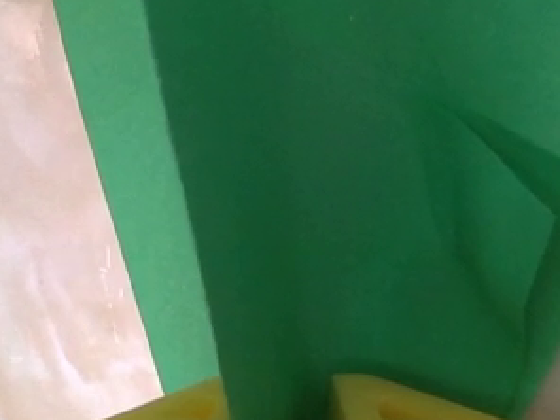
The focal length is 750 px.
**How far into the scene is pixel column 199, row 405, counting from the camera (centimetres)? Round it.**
The camera is 8 centimetres from pixel column 199, row 405.

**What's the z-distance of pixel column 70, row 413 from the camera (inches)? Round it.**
Somewhere near 5 inches.

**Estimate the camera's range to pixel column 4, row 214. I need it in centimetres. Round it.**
Pixel column 4, row 214 sits about 12 centimetres away.

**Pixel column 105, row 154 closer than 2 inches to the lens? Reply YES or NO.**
NO

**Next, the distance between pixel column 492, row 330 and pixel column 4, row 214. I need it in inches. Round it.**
Best guess: 3 inches.

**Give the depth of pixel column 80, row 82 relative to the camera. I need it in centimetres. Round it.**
About 11 centimetres from the camera.

